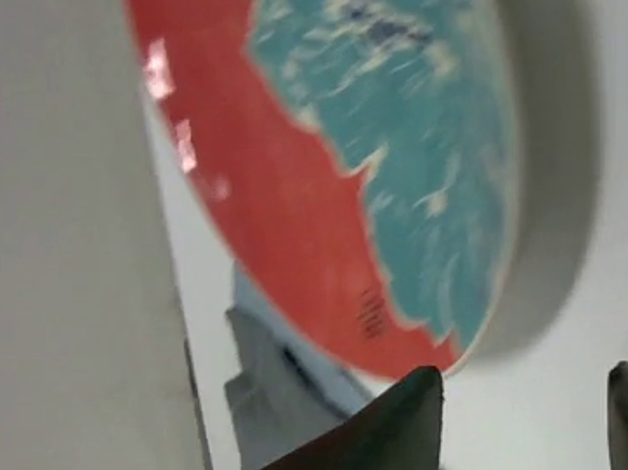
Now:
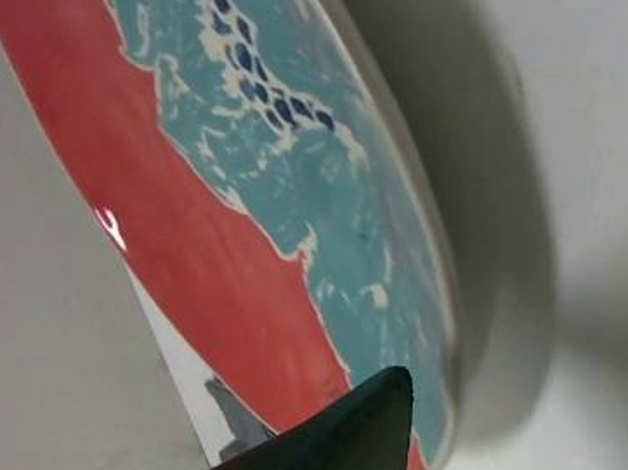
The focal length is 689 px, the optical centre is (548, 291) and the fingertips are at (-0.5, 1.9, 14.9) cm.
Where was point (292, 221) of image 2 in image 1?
[363, 136]
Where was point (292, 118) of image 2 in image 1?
[384, 41]
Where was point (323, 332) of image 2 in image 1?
[370, 243]
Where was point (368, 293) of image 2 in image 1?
[424, 204]
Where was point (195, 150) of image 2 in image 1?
[278, 71]
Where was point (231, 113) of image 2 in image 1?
[325, 36]
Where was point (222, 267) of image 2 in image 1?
[282, 183]
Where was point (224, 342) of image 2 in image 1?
[270, 257]
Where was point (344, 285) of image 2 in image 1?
[401, 196]
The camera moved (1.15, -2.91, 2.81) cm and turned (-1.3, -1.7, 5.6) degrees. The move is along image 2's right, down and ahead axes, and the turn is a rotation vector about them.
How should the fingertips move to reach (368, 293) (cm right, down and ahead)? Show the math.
Same point in image 1: (424, 204)
Lens distortion: small
Without the rotation = (424, 204) rotated by (1.3, 1.7, -5.6) degrees = (436, 200)
Disparity in y = 200 − 293 = -93 px
Pixels from centre = 200 − 291 = -91 px
Depth = (focal length × move down − pixels from centre × move ahead) / disparity = (689 × (-2.91) − (-91) × 2.81) / (-93) = (-2004.99 − (-255.71)) / (-93) = -1749.28 / (-93) = 18.8 cm
Right of the camera = (x − centre x) × depth / focal length = (368 − 548) × 18.8 / 689 = -4.9 cm
Down from the camera = (y − centre y) × depth / focal length = (293 − 291) × 18.8 / 689 = 0.1 cm
Offset = (right, down, depth) − fingertips = (-4.9, 0.1, 18.8) − (-0.5, 1.9, 14.9) = (-4.4, -1.8, 3.9) cm
Would closing now pinch that exact spot? no
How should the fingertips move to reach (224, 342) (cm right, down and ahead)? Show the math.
Same point in image 1: (270, 257)
Lens distortion: small
Without the rotation = (270, 257) rotated by (1.3, 1.7, -5.6) degrees = (291, 268)
Disparity in y = 268 − 342 = -74 px
Pixels from centre = 268 − 291 = -23 px
Depth = (focal length × move down − pixels from centre × move ahead) / disparity = (689 × (-2.91) − (-23) × 2.81) / (-74) = (-2004.99 − (-64.63)) / (-74) = -1940.36 / (-74) = 26.2 cm
Right of the camera = (x − centre x) × depth / focal length = (224 − 548) × 26.2 / 689 = -12.3 cm
Down from the camera = (y − centre y) × depth / focal length = (342 − 291) × 26.2 / 689 = 1.9 cm
Offset = (right, down, depth) − fingertips = (-12.3, 1.9, 26.2) − (-0.5, 1.9, 14.9) = (-11.8, 0.0, 11.3) cm
Would closing now pinch that exact spot? no
